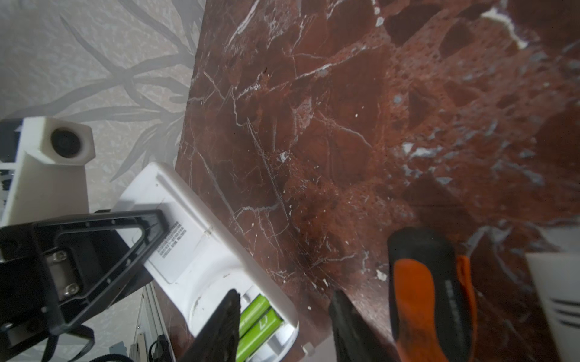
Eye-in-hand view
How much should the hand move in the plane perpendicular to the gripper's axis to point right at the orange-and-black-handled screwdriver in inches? right by 2.4 and up by 0.5
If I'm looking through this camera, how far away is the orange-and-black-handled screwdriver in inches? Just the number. 3.3
